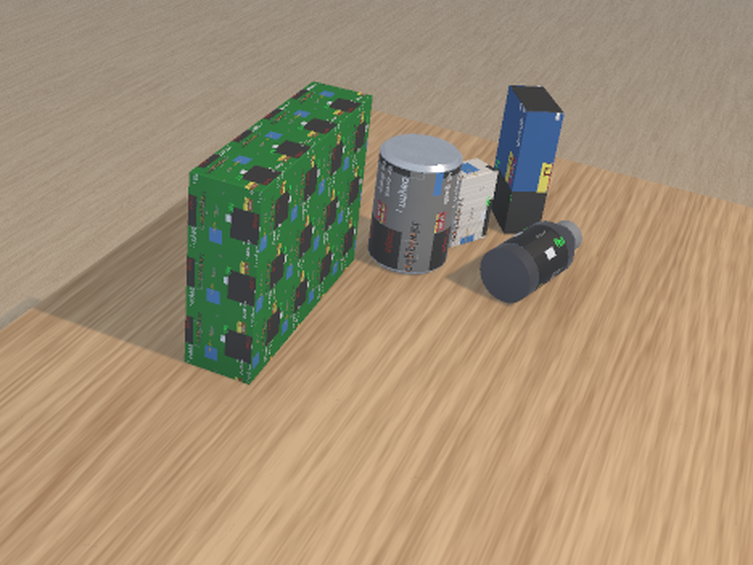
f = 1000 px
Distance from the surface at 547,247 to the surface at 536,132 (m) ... 0.121
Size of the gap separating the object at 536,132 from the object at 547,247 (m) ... 0.033
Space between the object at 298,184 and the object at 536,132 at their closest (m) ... 0.167
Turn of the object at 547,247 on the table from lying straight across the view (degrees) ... 51
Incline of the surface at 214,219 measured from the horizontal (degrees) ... 90
